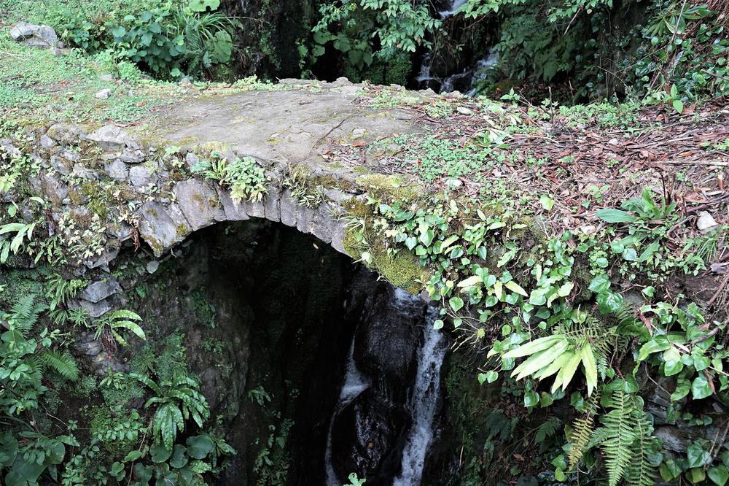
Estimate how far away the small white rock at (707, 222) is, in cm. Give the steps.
Opposite edges: (699, 212), (713, 229)
True span ≈ 13.5 cm
Span in pixels = sqrt((713 - 699)^2 + (229 - 212)^2) = 22 px
Focal length ≈ 510 px
Depth = focal length * true span / span in pixels = 510 * 13.5 / 22 = 313.0 cm
